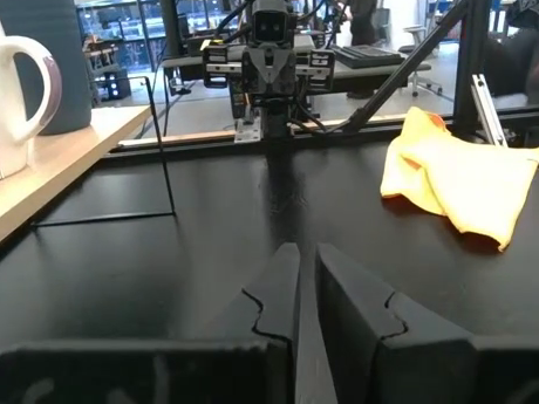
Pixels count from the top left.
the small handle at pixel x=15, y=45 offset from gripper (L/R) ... Left: 0.175 m.
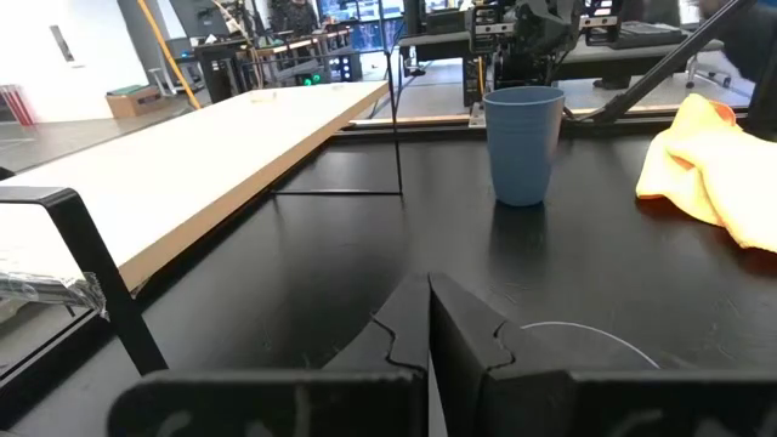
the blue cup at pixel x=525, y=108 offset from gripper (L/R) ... Right: 0.122 m.
